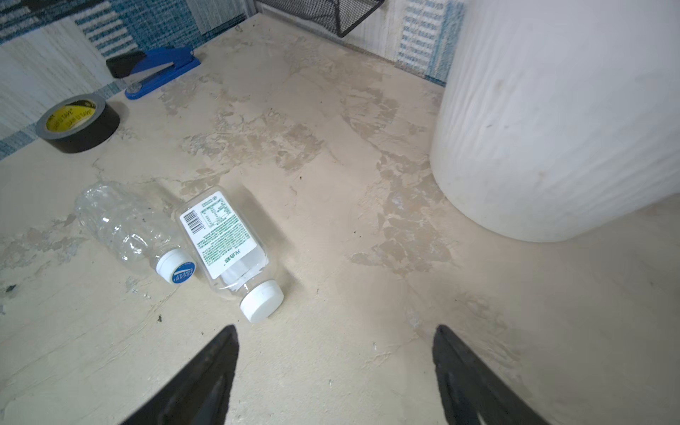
[request] Before I go further, how long is the bottle at (x=135, y=231) in mm? Number only.
[reply] 164
[request] how far away is the bottle at (x=135, y=231) from the camera in this shot
Report lengths in mm. Number only.
[reply] 253
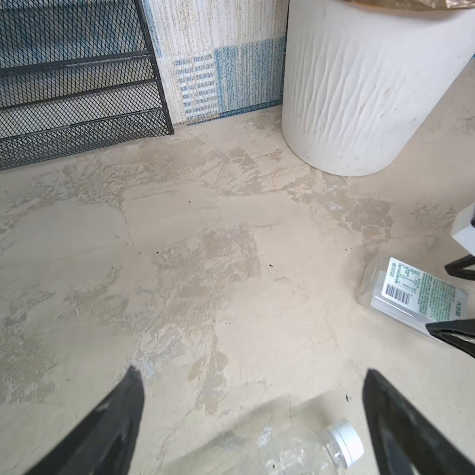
[request] how far away is the white cap at (x=342, y=432) from the camera in this shot
Report lengths in mm. Number only.
[reply] 241
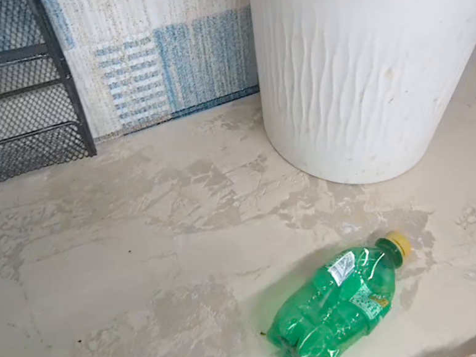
[request] how far away is the green bottle at (x=339, y=307) from the camera in this shot
Report lengths in mm. Number only.
[reply] 348
